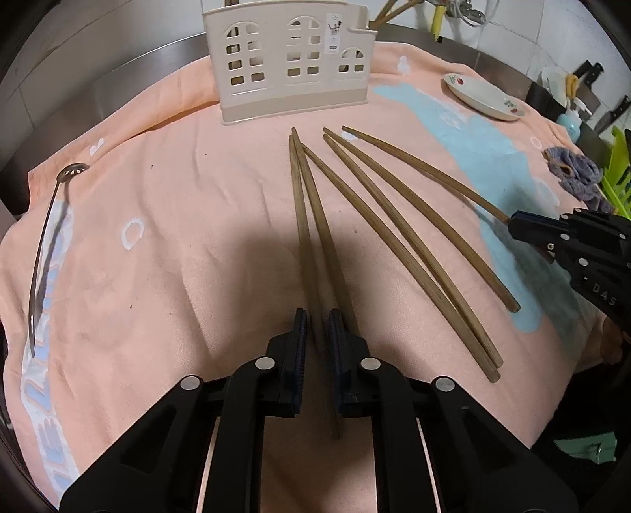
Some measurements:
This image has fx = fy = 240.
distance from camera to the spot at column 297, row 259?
~5.7 inches
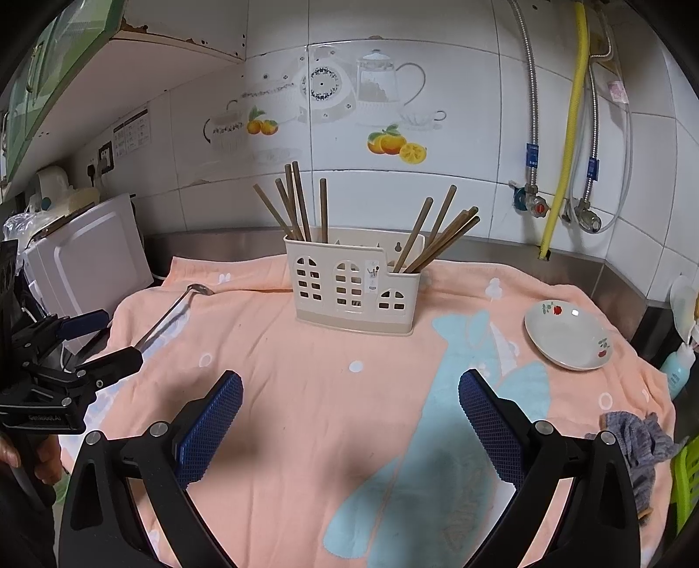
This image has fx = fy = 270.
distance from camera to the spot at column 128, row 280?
~18.3 inches
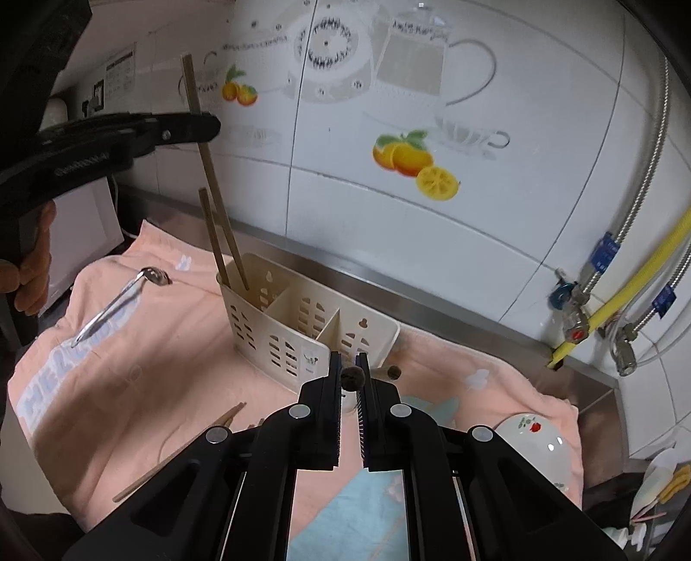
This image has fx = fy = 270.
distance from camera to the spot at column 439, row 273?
~12.6 inches
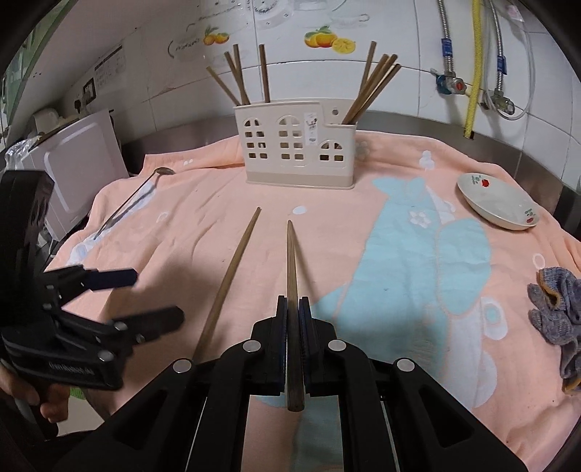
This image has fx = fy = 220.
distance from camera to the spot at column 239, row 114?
~12.1 inches
